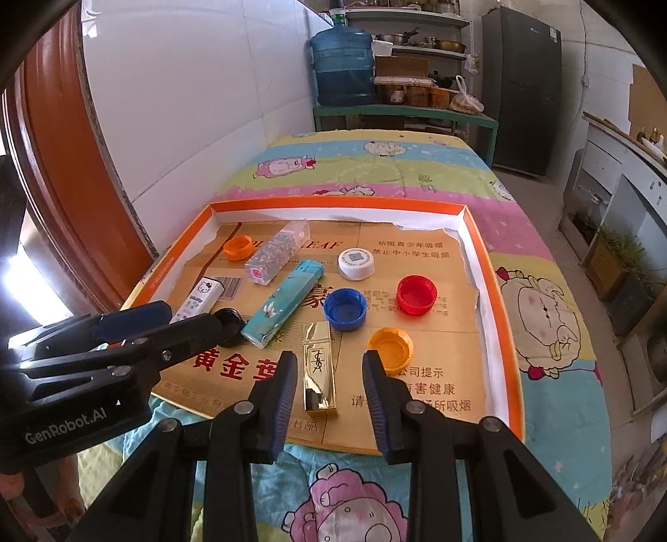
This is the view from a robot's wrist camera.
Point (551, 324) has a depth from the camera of 17 cm.
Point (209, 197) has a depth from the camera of 42 cm.
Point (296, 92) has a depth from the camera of 77 cm.
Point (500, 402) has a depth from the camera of 12 cm.
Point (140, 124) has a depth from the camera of 23 cm.
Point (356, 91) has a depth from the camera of 93 cm.
